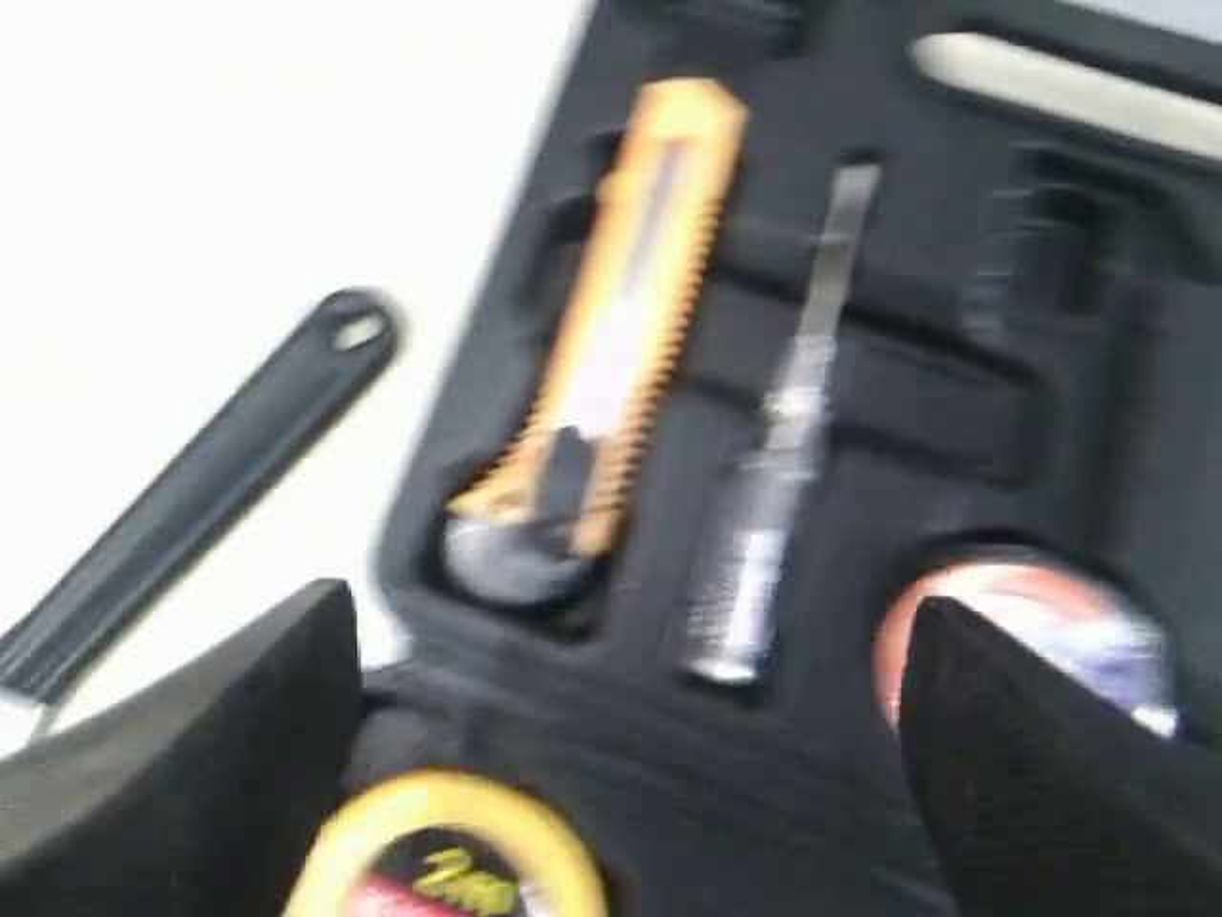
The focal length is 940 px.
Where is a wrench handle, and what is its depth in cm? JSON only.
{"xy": [210, 488], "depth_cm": 23.3}
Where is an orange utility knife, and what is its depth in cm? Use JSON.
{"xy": [611, 325], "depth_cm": 23.3}
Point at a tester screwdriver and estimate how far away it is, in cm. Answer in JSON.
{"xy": [774, 459], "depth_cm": 22.0}
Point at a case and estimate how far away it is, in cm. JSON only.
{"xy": [1070, 344], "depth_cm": 23.7}
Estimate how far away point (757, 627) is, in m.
0.206
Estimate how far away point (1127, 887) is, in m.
0.070
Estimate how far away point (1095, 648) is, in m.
0.205
